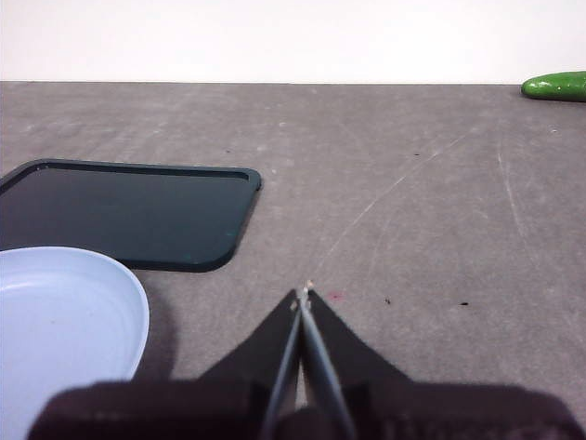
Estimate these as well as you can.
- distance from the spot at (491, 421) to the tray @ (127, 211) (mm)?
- 384 mm.
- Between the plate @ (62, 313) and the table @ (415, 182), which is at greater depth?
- The table.
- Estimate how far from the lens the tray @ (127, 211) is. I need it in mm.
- 391 mm.
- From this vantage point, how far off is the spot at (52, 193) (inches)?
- 16.7 in.
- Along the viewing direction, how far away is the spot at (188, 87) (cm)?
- 72.9 cm.
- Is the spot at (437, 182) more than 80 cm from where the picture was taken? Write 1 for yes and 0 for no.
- 0
